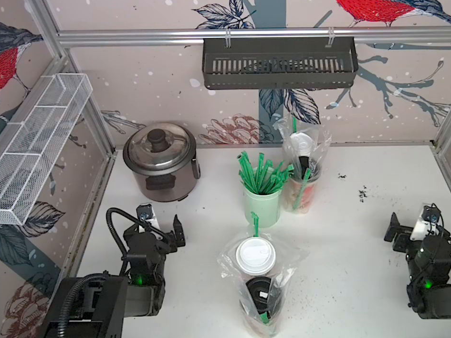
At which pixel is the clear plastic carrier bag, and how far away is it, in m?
(305, 143), 0.992 m
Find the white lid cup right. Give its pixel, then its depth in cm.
(303, 142), 99.6 cm
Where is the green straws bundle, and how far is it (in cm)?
(264, 178), 98.0 cm
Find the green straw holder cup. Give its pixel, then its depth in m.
(267, 206), 0.964 m
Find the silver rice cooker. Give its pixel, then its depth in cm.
(163, 162), 93.8 cm
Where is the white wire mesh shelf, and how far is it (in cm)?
(59, 97), 93.1 cm
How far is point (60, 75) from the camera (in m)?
0.926
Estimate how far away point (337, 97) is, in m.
1.144
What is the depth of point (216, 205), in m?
1.082
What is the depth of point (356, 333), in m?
0.833
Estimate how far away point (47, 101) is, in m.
0.887
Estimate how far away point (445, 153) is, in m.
1.264
